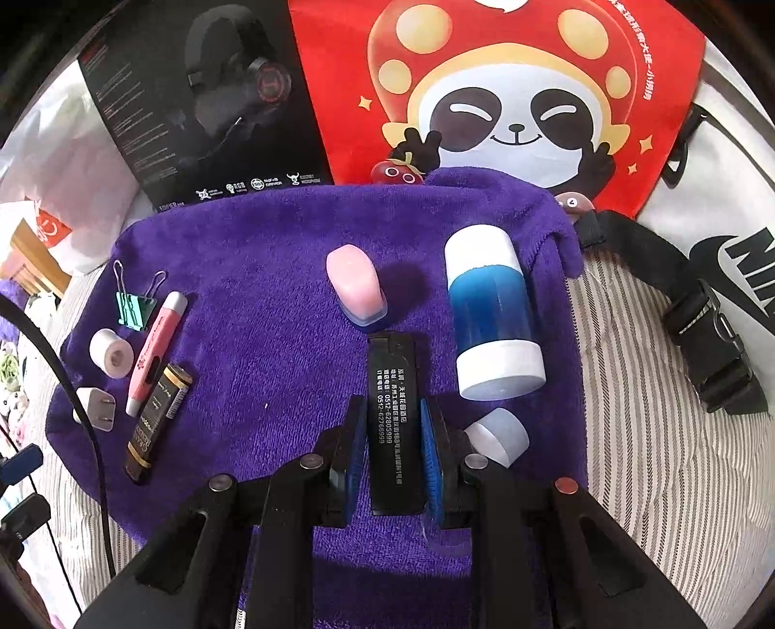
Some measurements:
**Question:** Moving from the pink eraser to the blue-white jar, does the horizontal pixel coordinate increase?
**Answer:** yes

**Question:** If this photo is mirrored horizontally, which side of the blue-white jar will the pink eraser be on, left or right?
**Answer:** right

